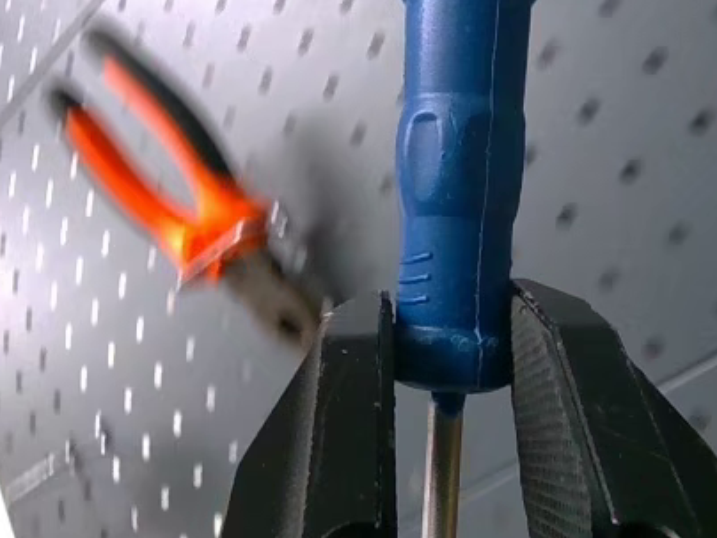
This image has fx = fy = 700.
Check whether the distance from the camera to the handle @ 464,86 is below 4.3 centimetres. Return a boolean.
False

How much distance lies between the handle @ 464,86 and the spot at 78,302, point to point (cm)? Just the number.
32.3

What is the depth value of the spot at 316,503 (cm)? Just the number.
6.2

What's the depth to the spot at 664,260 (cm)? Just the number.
21.5

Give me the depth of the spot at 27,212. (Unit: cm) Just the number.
40.3

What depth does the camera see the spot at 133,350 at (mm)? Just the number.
347

